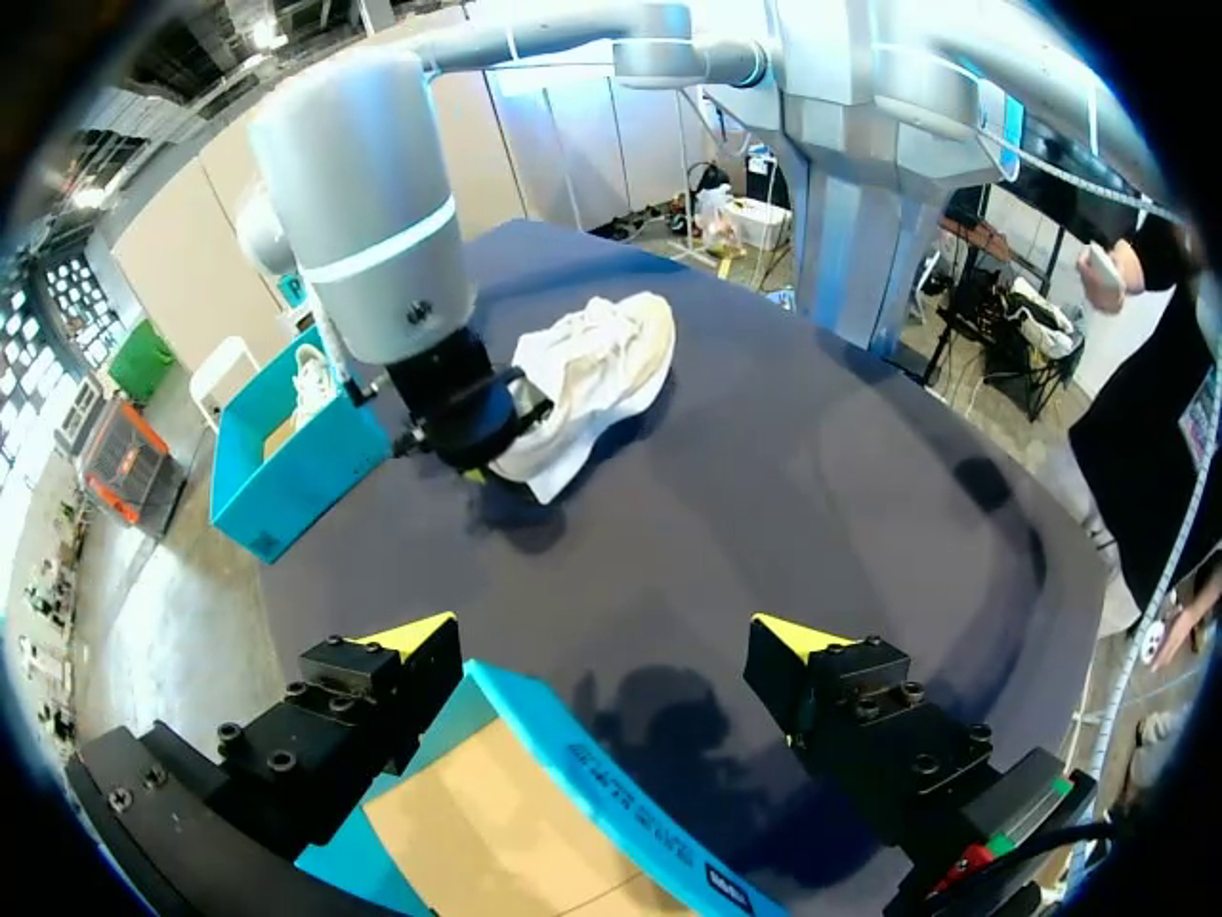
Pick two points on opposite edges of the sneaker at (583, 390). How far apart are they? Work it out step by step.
True span ≈ 13.4 cm
Edges: (530, 334), (614, 423)
Apparent span = √((614 - 530)² + (423 - 334)²) = 122 px
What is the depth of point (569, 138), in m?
1.83
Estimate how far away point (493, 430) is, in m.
0.26
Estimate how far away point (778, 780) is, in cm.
25.8
